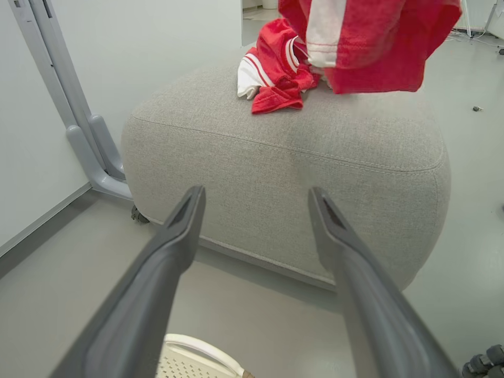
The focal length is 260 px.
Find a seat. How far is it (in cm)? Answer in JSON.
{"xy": [280, 172], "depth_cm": 35.5}
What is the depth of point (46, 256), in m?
0.597
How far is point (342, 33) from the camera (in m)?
0.200
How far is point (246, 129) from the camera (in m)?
0.378
